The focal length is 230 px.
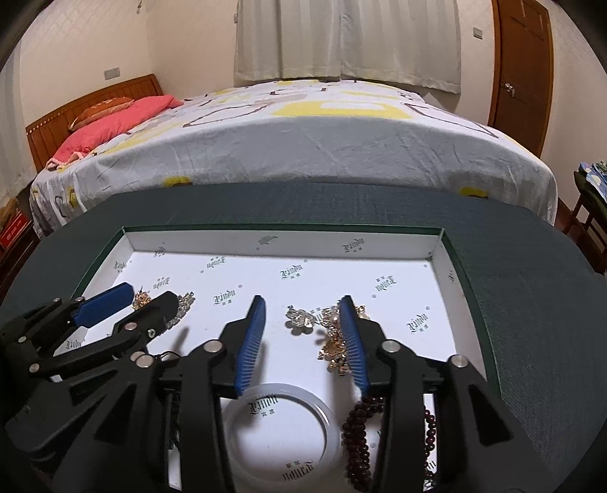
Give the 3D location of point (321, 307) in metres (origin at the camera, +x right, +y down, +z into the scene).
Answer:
(0.014, 0.046, 0.164)

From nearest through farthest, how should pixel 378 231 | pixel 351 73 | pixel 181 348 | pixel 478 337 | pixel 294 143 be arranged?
pixel 478 337, pixel 181 348, pixel 378 231, pixel 294 143, pixel 351 73

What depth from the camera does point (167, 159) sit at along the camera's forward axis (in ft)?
1.314

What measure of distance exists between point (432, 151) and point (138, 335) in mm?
412

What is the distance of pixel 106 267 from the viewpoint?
0.592 feet

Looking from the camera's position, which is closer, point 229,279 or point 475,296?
point 475,296

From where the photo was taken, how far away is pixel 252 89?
3.527 feet

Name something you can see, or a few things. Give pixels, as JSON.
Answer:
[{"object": "white bangle", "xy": [283, 436]}]

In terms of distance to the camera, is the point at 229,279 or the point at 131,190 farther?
the point at 131,190

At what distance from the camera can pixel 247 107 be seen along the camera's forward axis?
0.532 metres

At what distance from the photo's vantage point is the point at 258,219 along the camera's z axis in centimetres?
27.9

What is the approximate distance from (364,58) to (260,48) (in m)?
0.722

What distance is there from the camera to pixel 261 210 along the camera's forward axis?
296 mm

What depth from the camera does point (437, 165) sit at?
319 mm

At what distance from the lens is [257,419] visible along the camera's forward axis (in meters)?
0.107

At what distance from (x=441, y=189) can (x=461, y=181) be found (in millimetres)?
42

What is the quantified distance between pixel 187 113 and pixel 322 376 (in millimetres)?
910

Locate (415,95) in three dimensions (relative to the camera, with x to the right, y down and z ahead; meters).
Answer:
(0.694, -0.914, 1.093)
